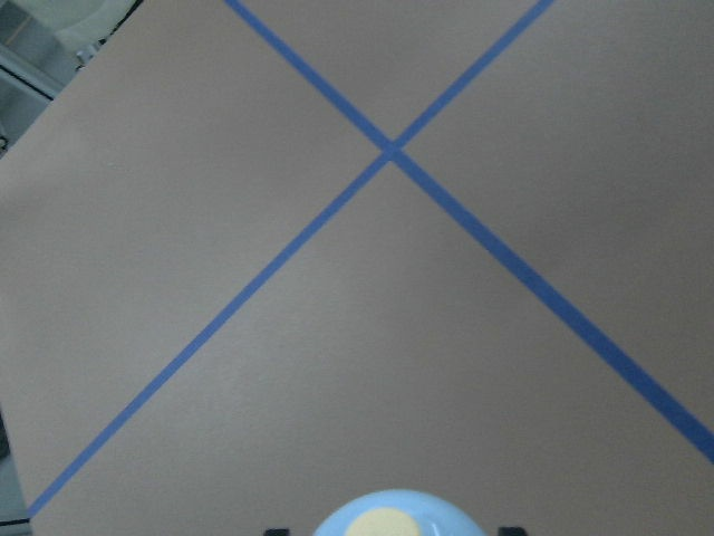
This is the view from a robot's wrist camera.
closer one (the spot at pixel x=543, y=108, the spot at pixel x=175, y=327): The spot at pixel x=543, y=108
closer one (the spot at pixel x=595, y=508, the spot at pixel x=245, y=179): The spot at pixel x=595, y=508
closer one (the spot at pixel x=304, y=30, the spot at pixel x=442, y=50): The spot at pixel x=442, y=50
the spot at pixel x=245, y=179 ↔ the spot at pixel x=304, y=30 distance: 14 centimeters
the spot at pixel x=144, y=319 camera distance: 43 centimeters
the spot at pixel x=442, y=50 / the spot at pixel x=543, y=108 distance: 10 centimeters
